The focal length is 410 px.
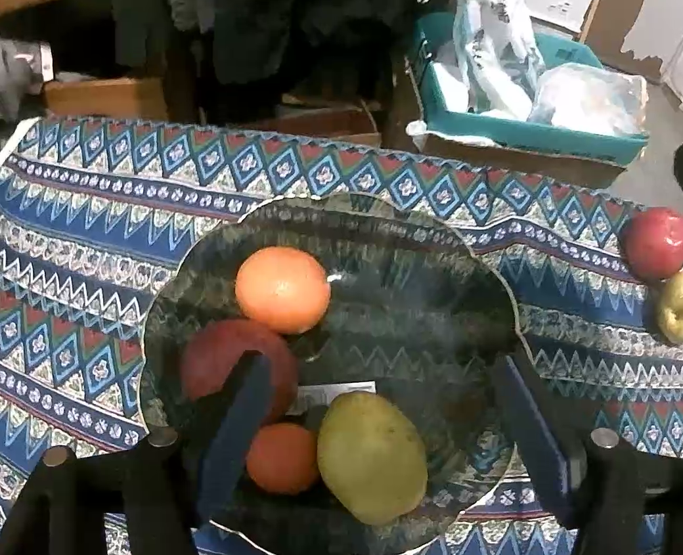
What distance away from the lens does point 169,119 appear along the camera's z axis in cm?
71.3

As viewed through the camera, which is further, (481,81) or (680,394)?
(481,81)

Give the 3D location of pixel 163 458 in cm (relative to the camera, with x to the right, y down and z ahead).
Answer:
(-3.8, 3.8, 7.2)

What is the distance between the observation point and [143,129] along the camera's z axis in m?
0.356

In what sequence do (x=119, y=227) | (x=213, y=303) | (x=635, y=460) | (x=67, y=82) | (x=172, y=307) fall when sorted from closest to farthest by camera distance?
1. (x=635, y=460)
2. (x=172, y=307)
3. (x=213, y=303)
4. (x=119, y=227)
5. (x=67, y=82)

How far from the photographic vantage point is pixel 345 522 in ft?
0.646

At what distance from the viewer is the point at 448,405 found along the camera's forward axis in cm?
26.1

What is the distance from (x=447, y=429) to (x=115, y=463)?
225 mm

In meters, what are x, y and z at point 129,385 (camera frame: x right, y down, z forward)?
(-0.158, 0.082, 0.263)

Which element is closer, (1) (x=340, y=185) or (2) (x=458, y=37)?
(1) (x=340, y=185)

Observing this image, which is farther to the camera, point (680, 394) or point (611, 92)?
point (611, 92)

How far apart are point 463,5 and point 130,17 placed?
1.543ft

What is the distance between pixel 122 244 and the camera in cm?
31.5

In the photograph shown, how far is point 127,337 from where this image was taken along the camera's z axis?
281 mm

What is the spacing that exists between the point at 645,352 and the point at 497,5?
0.432m

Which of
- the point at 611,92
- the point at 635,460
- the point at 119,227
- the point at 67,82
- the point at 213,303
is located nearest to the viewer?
the point at 635,460

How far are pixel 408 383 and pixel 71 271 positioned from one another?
296mm

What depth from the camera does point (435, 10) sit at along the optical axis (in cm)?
53.1

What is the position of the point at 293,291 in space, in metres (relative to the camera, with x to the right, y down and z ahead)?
(-0.030, 0.009, 0.254)

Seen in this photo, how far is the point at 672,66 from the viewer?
1199mm

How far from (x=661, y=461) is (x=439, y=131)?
463 mm

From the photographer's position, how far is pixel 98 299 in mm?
293

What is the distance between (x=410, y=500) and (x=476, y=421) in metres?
0.081
